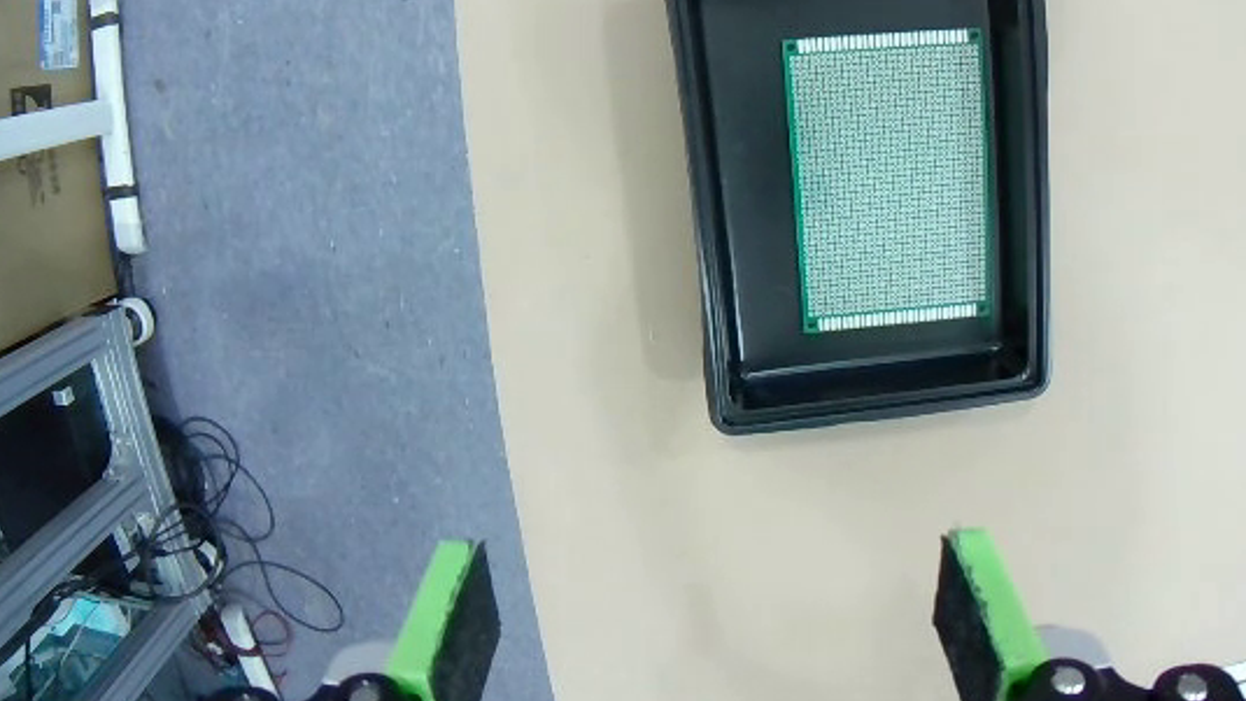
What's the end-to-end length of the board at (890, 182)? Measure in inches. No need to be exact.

Estimated 5 in.

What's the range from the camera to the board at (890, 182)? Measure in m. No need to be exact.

It's 0.33 m away.

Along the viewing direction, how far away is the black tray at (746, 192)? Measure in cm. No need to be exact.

Somewhere near 33 cm.

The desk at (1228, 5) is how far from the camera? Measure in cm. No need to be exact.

31 cm.

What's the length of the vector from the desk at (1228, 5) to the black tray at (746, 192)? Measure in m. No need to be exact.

It comes to 0.23 m.

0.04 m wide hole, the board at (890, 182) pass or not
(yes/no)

No.

